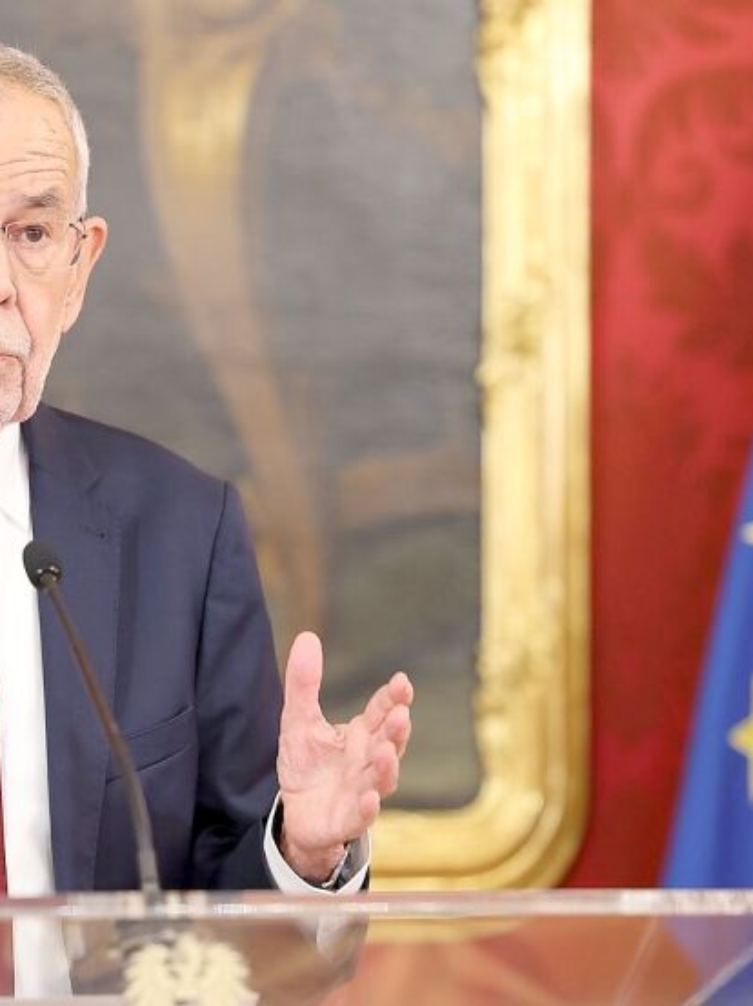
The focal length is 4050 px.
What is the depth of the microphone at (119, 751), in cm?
294.9
